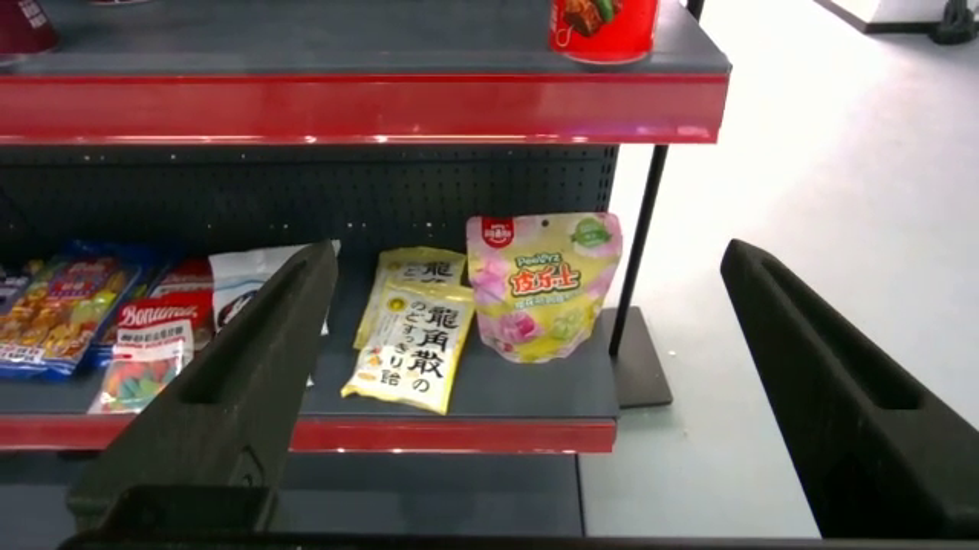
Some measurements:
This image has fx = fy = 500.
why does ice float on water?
ice floats because it's less dense than liquid water.
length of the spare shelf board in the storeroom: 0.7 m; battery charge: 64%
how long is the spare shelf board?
the spare shelf board is 0.7 m long.
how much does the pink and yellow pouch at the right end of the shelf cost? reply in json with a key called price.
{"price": "can't tell from the photo"}
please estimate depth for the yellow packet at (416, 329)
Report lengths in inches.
around 26.4 inches
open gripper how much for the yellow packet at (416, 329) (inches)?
around 4.6 inches
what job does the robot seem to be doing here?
it seems to be picking or stocking snack packets on a store shelf.
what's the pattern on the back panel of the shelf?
rows of small holes
